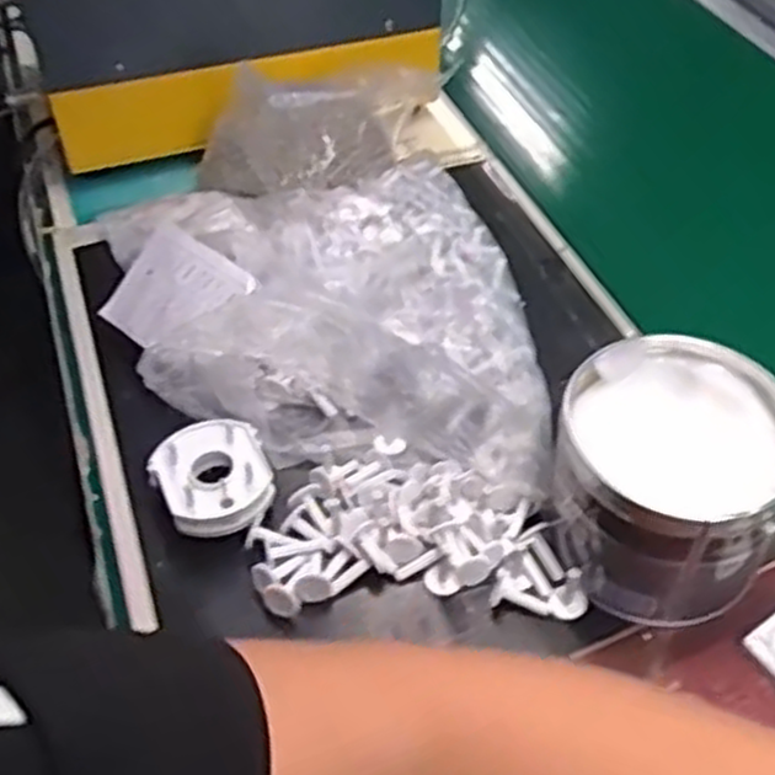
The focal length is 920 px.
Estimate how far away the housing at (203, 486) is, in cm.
53.8
